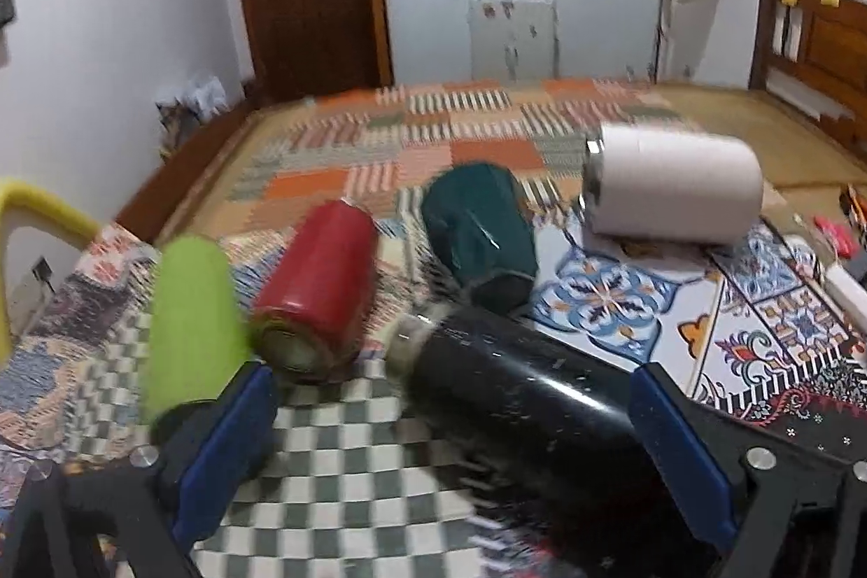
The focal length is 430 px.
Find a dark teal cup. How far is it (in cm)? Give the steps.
Position in the image: (480, 235)
Opposite edges: (435, 253), (531, 225)
Size in the image = √((531 - 435)² + (253 - 225)²) = 100 px
Actual size ≈ 6.0 cm
Depth = focal length · actual size / size in the image = 430 · 6.0 / 100 = 25.8 cm
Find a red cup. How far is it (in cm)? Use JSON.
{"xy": [319, 298], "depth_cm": 21.3}
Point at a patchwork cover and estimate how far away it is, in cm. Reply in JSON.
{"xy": [452, 130], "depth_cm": 99.8}
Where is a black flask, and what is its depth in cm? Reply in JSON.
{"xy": [522, 403], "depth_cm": 14.9}
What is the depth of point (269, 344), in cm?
20.9
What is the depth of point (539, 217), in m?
0.351
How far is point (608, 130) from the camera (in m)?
0.288
